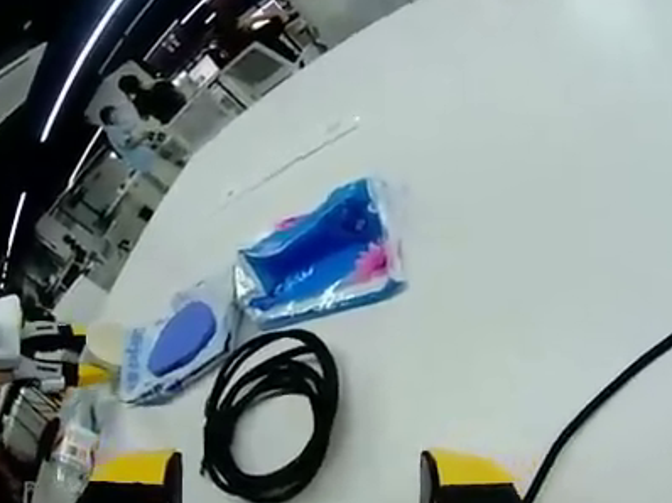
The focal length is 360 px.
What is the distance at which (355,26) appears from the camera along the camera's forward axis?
138.4 cm

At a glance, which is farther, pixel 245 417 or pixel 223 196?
pixel 223 196

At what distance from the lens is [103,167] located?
4.306 metres

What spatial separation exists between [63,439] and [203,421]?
0.812 feet

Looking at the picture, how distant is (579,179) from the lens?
17.4 cm

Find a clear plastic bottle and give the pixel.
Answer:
(73, 438)

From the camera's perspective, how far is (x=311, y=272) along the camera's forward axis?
0.267 m

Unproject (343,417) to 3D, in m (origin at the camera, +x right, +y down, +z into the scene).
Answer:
(0.006, 0.089, 0.176)

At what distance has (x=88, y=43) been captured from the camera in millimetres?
3039

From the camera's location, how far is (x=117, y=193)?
4398 mm

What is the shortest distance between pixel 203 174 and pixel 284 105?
266 mm

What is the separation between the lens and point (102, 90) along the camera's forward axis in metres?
3.988

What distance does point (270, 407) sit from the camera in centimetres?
21.1

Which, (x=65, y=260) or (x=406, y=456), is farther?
(x=65, y=260)

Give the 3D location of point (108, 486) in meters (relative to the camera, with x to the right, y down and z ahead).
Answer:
(-0.060, 0.062, 0.065)

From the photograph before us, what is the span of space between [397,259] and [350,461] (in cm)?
12.2

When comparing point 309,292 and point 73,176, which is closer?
point 309,292

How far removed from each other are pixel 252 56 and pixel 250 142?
83.97 inches
